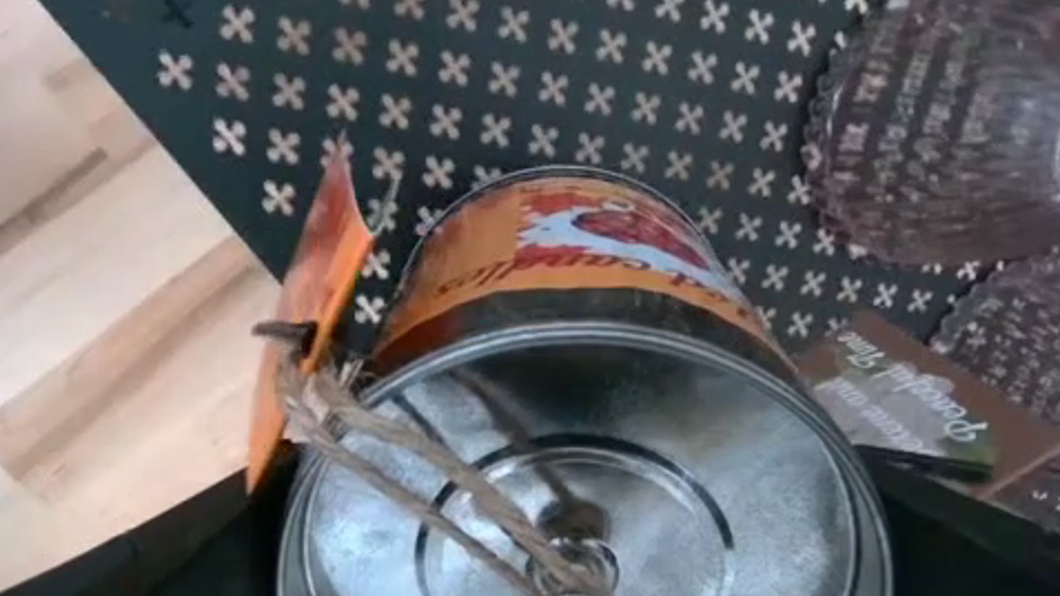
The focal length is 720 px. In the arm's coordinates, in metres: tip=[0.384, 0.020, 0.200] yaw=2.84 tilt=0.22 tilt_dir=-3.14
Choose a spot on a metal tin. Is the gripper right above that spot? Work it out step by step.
Metal tin: pixel (577, 357)
Spot straight below the gripper: (569, 482)
Error right in the picture ≈ -0.006 m
Error up in the picture ≈ 0.027 m
Picture right, in the arm's axes = (cos(yaw), sin(yaw)) = (cos(2.84), sin(2.84)) = (-0.955, 0.297)
Picture up, in the arm's axes = (-sin(yaw), cos(yaw)) = (-0.297, -0.955)
Move = error right × picture right + error up × picture up = -0.006 × (-0.955, 0.297) + 0.027 × (-0.297, -0.955) = (-0.002, -0.028) m
Goal = tip + move = (0.384, 0.020) + (-0.002, -0.028) = (0.382, -0.008) m
Length of the move = √((-0.002)² + (-0.028)²) = 0.028 m
Lined up (within 0.02 m)? 0.028 ≥ 0.02, so no
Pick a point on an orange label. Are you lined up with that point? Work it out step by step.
Orange label: pixel (564, 231)
Spot straight below the gripper: (569, 482)
Error right in the picture ≈ 0.001 m
Error up in the picture ≈ 0.037 m
Picture right, in the arm's axes = (cos(yaw), sin(yaw)) = (cos(2.84), sin(2.84)) = (-0.955, 0.297)
Picture up, in the arm's axes = (-sin(yaw), cos(yaw)) = (-0.297, -0.955)
Move = error right × picture right + error up × picture up = 0.001 × (-0.955, 0.297) + 0.037 × (-0.297, -0.955) = (-0.012, -0.035) m
Goal = tip + move = (0.384, 0.020) + (-0.012, -0.035) = (0.372, -0.015) m
Length of the move = √((-0.012)² + (-0.035)²) = 0.037 m
Lined up (within 0.02 m)? 0.037 ≥ 0.02, so no
